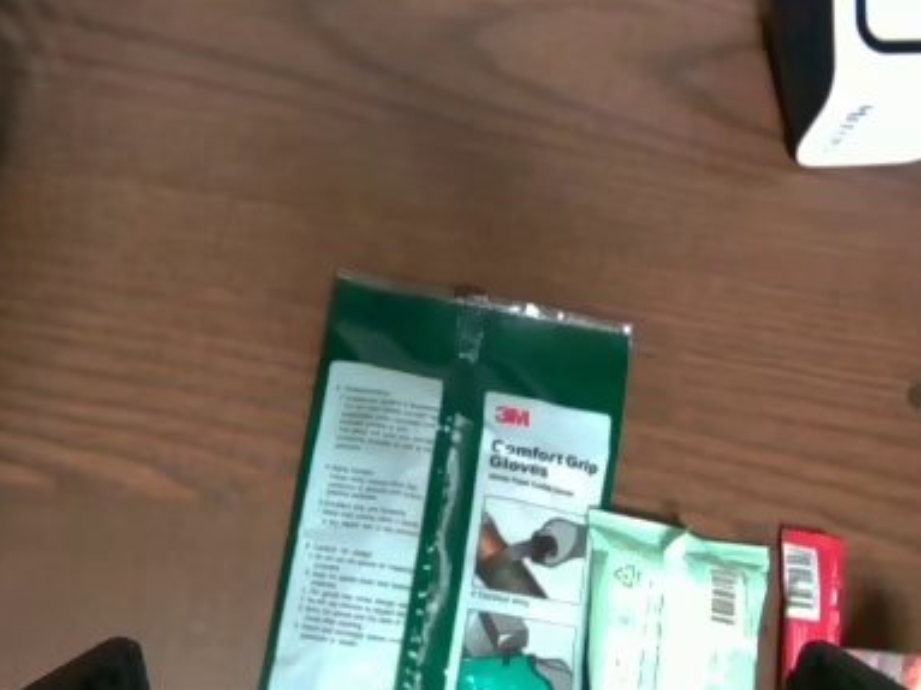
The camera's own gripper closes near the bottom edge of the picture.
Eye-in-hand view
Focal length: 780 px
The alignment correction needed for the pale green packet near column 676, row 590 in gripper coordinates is 0.091 m right and 0.141 m down.
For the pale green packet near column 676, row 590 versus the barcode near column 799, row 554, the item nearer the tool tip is the pale green packet.
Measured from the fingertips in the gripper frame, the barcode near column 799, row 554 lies 0.155 m right, 0.144 m down and 0.219 m forward.
